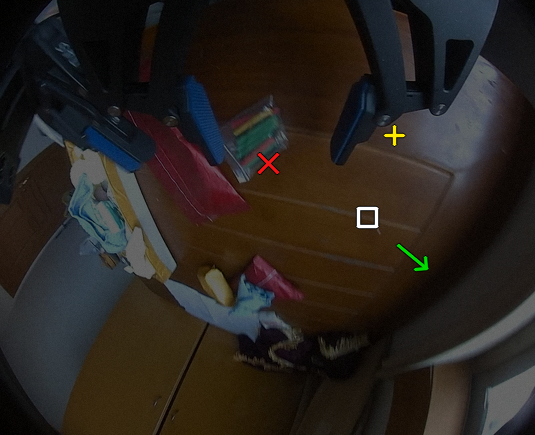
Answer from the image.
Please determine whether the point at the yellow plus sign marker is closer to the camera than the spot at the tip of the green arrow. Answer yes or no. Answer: Yes
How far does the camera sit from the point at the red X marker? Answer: Roughly 16.7cm from the viewpoint.
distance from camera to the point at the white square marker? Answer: That's 17.1cm.
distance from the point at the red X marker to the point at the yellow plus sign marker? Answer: The distance is about 10.2cm.
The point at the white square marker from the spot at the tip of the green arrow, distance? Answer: Looks like 11.2cm.
